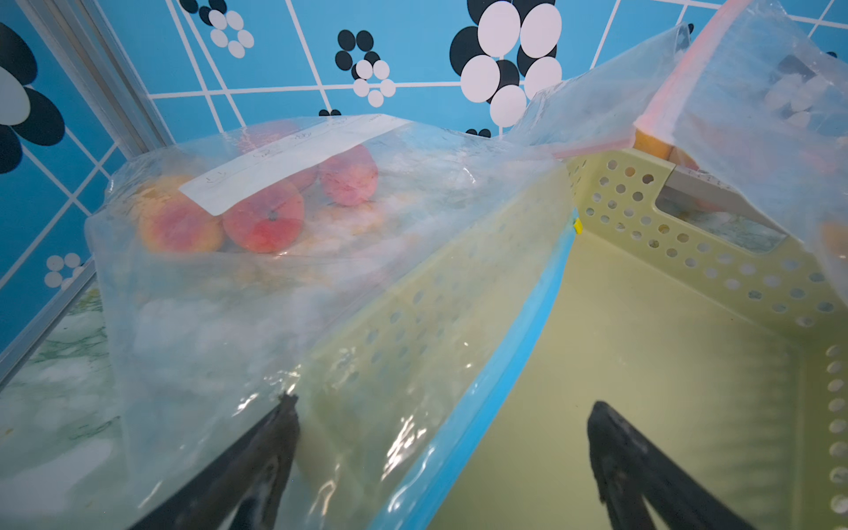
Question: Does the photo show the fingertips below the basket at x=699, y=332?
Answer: Yes.

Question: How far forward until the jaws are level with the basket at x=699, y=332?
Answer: 116 mm more.

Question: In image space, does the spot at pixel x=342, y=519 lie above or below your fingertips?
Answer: The spot at pixel x=342, y=519 appears below the fingertips in the photo.

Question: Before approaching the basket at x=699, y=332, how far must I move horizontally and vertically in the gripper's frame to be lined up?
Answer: It's 203 mm to the right and 71 mm down.

